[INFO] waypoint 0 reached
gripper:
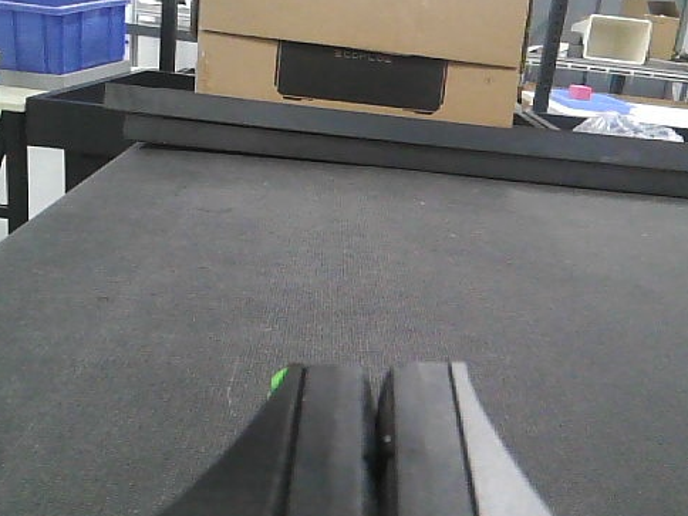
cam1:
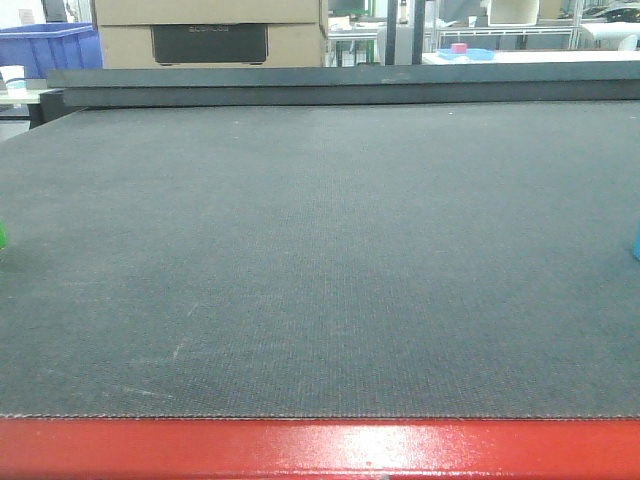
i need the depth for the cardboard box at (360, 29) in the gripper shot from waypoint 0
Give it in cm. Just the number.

92.3

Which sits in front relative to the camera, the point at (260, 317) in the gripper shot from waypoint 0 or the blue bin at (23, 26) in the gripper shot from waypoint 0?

point at (260, 317) in the gripper shot from waypoint 0

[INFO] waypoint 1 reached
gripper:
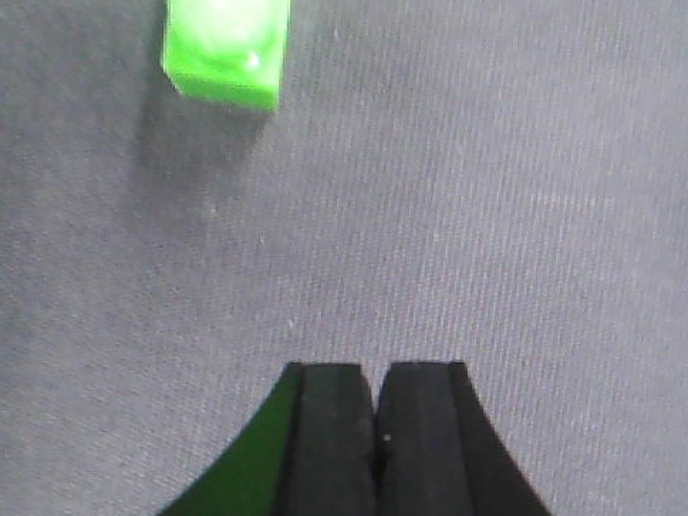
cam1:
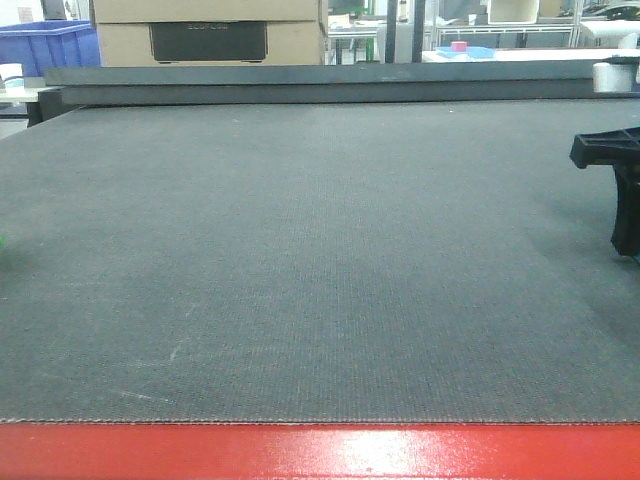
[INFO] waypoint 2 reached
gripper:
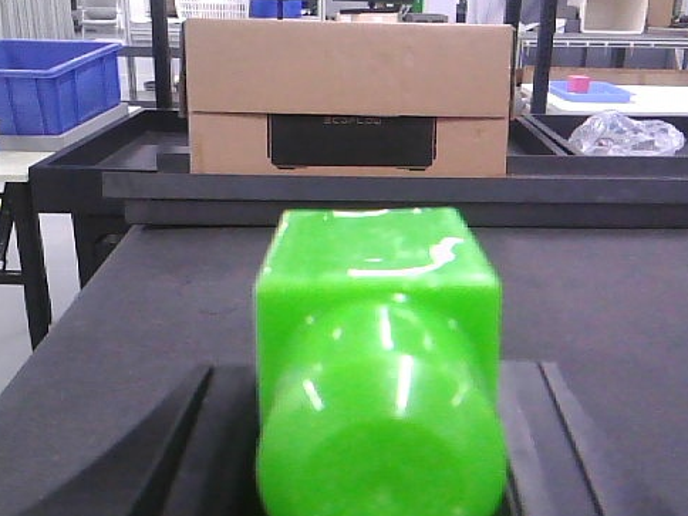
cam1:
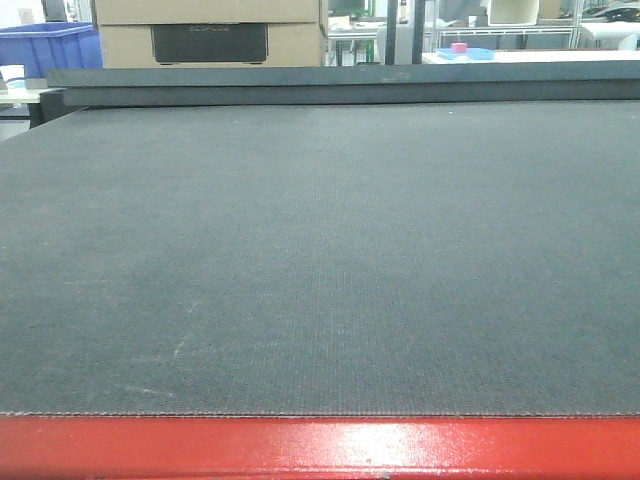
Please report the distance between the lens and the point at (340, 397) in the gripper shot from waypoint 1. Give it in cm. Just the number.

9.8

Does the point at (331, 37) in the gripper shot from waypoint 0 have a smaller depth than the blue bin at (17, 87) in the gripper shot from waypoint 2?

yes

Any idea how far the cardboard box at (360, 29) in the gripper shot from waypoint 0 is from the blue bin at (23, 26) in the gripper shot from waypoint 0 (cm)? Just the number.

78.9

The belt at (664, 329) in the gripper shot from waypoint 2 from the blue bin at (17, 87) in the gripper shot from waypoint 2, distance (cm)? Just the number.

124.4

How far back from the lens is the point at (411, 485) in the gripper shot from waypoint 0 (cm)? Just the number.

8.5

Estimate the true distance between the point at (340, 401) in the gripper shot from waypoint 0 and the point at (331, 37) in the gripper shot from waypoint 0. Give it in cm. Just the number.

88.4

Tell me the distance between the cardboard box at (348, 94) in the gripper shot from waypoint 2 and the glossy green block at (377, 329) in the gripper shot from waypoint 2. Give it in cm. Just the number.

88.9

